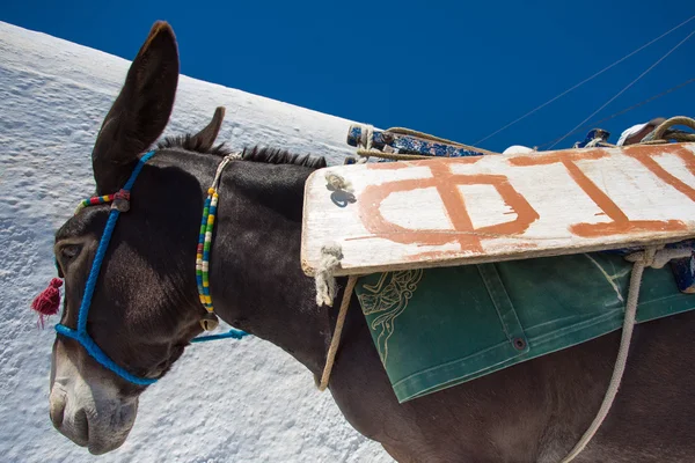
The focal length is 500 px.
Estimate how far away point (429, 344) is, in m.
0.554
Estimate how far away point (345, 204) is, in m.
0.590
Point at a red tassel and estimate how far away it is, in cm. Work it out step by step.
Location: (48, 300)
Opposite edges: (41, 324), (58, 278)
Apparent size = sqrt((58 - 41)^2 + (324 - 278)^2) = 49 px
True size ≈ 8.5 cm
Distance = focal length * true size / apparent size = 500 * 8.5 / 49 = 86.7 cm
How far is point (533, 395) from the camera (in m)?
0.558
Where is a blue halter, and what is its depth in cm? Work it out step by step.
Location: (90, 287)
Opposite edges: (116, 373), (144, 155)
Apparent size = sqrt((144 - 116)^2 + (373 - 155)^2) = 220 px
True size ≈ 32.0 cm
Distance = focal length * true size / apparent size = 500 * 32.0 / 220 = 72.7 cm
